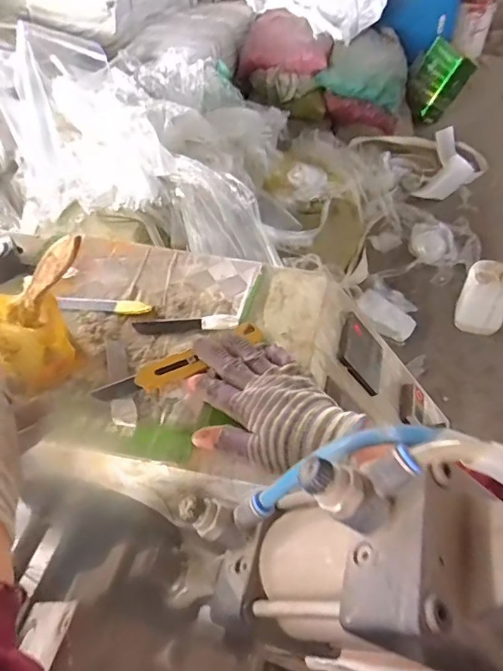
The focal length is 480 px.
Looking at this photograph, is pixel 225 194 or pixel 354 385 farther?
pixel 225 194

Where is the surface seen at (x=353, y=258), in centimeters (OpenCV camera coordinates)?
(43.0, -31.4, 200.5)

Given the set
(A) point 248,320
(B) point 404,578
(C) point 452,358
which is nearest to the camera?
(B) point 404,578

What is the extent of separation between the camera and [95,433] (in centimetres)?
42.2

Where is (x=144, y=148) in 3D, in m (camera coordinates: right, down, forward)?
(-0.362, -0.632, 1.734)

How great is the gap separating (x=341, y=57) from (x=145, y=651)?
254.6cm

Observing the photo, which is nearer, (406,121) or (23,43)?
(23,43)

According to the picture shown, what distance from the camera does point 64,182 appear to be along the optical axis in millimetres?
1851

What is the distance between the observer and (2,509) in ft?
0.95

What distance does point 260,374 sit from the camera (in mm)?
429

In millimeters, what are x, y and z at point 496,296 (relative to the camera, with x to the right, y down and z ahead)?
(847, -131, 1616)

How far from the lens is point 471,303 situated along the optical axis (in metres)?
1.66

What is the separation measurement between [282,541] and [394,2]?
287.0 centimetres

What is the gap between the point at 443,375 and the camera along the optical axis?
1.80 m

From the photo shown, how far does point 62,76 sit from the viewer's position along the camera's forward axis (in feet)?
6.48

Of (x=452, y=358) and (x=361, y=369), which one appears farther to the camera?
(x=452, y=358)

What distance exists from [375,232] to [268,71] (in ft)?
3.03

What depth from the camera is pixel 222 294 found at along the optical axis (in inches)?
21.06

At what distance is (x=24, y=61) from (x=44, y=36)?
200mm

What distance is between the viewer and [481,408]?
183.1cm

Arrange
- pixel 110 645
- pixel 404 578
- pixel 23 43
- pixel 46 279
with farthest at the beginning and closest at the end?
pixel 23 43
pixel 46 279
pixel 110 645
pixel 404 578

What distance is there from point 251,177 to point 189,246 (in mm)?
453

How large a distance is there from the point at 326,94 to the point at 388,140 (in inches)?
14.42
